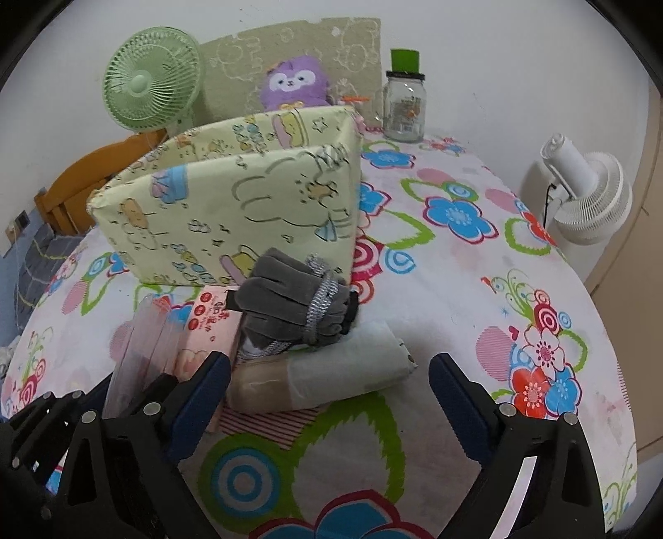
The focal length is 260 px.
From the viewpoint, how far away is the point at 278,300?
0.403 feet

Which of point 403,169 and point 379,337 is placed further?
point 403,169

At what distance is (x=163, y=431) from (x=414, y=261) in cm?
18.7

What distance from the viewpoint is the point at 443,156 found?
354 mm

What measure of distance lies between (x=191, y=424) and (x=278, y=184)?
4.20 inches

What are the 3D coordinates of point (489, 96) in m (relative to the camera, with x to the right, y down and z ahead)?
(0.386, -0.451, 0.395)

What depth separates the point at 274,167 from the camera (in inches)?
4.11

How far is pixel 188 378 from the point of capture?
0.398 ft

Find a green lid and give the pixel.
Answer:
(405, 61)

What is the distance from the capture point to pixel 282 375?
119mm

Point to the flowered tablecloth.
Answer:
(476, 290)

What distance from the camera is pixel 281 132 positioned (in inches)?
8.55

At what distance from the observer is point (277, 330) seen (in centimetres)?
13.0

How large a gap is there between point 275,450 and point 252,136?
0.265m

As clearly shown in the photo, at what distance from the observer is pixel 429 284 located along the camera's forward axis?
0.560 ft

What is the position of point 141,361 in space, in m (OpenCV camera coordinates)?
(-0.095, 0.039, 0.099)

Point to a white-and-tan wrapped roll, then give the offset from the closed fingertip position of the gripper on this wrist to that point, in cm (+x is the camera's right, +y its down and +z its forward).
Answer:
[327,379], offset (-0.2, 0.9, -1.2)

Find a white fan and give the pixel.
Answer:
(588, 194)

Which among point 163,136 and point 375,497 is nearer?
point 375,497

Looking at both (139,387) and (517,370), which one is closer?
(139,387)

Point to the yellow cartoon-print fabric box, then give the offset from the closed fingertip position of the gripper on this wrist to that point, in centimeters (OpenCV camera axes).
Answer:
[232,216], offset (-5.3, -7.3, -0.3)

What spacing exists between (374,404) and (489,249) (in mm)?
168

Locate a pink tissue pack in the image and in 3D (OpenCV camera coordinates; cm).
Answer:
(206, 328), at (-7.3, 2.6, 13.9)
